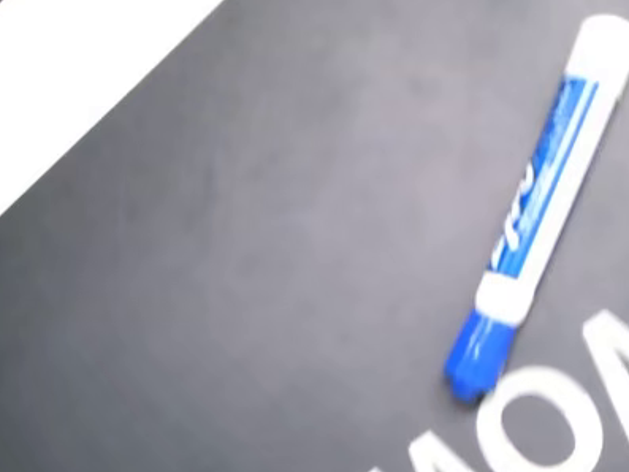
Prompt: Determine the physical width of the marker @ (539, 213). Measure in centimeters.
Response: 1.6 cm

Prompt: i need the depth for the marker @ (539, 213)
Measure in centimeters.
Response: 16.5 cm

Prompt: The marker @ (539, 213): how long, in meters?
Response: 0.124 m

